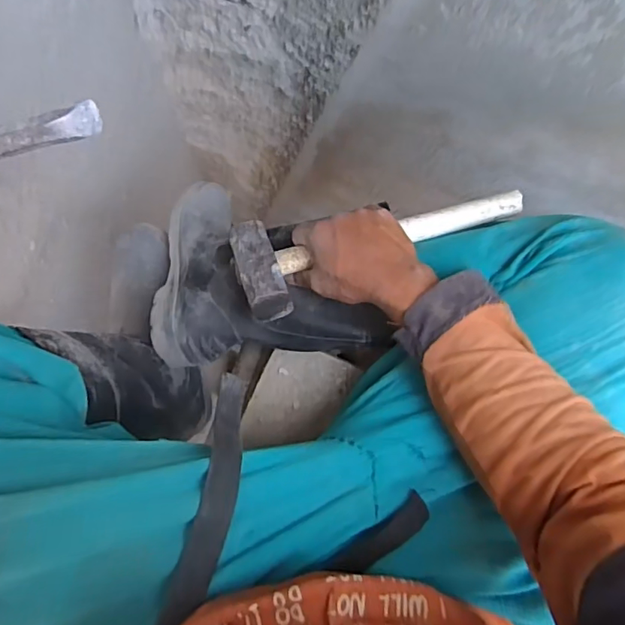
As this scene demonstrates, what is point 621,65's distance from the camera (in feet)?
1.573

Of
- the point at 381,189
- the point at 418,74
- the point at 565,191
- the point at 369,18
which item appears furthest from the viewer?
the point at 381,189

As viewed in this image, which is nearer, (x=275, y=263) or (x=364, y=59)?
(x=275, y=263)

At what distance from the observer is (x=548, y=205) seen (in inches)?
33.20

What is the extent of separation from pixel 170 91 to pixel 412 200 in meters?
0.520

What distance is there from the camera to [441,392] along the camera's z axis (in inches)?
16.31

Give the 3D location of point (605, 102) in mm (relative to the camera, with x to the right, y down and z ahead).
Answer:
(309, -224, 538)

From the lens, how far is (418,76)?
2.017ft

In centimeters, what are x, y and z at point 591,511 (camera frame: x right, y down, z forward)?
(16.8, 11.8, 33.0)

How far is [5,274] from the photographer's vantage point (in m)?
0.588

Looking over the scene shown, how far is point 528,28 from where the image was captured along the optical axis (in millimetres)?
473

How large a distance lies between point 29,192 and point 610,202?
2.625 ft

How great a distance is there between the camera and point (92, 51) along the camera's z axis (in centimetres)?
55.1

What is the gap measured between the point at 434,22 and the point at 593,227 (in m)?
0.256

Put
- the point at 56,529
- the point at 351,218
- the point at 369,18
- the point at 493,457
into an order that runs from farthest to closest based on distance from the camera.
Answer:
the point at 369,18 > the point at 351,218 > the point at 493,457 > the point at 56,529

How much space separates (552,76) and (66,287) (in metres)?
0.722

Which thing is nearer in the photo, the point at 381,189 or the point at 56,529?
the point at 56,529

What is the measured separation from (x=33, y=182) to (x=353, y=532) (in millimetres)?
488

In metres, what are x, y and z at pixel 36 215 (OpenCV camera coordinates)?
(-0.332, -0.118, 0.603)

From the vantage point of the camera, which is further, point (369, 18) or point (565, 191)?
point (565, 191)

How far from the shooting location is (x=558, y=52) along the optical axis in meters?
0.494

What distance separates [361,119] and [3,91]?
0.544m

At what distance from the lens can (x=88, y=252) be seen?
82.9 centimetres
